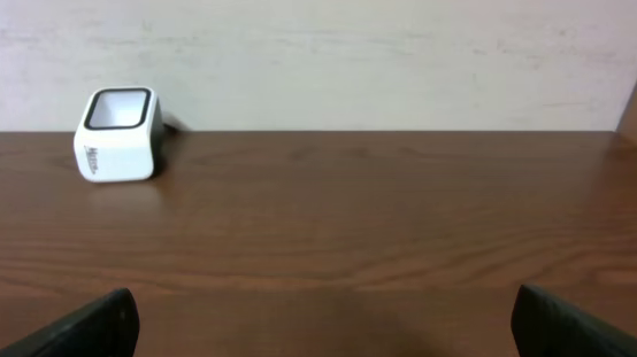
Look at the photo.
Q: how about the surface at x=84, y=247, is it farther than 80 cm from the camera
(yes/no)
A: No
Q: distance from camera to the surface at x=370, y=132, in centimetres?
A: Roughly 61 cm from the viewpoint.
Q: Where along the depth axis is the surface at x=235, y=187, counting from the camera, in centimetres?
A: The depth is 46 cm.
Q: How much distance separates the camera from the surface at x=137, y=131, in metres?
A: 0.44 m, roughly.
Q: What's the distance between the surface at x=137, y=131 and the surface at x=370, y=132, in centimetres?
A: The distance is about 34 cm.
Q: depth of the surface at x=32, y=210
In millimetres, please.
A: I'd say 408 mm.
